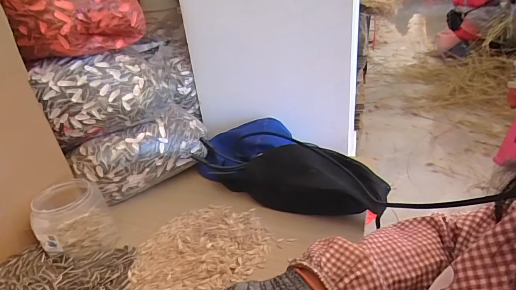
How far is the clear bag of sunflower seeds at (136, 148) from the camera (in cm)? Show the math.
Endpoints: (77, 178), (197, 118)
Real size ≈ 27.0 cm
Apparent size = √((197 - 77)² + (178 - 118)²) = 134 px
Focal length ≈ 330 px
Depth = focal length · real size / apparent size = 330 · 27.0 / 134 = 66.5 cm
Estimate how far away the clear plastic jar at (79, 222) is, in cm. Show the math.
Endpoints: (29, 217), (113, 218)
Real size ≈ 13.8 cm
Apparent size = √((113 - 29)² + (218 - 217)²) = 84 px
Depth = focal length · real size / apparent size = 330 · 13.8 / 84 = 54.2 cm
